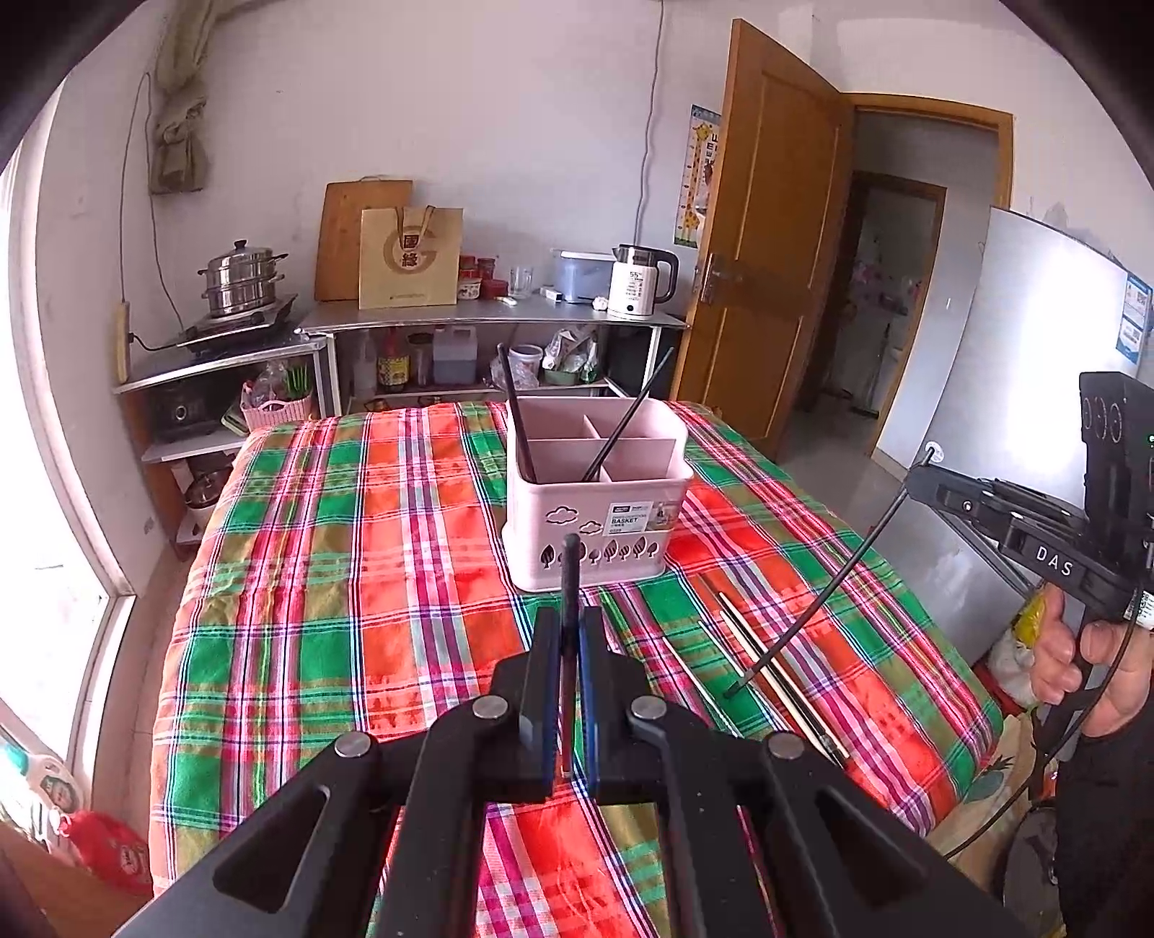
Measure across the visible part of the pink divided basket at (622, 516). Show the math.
Real span: about 17.3 cm
Edge pixels: (595, 584), (599, 397)
Span in the image = sqrt((599 - 595)^2 + (584 - 397)^2) = 187 px
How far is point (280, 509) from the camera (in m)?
0.417
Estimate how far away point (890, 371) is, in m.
3.153
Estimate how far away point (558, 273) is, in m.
1.448
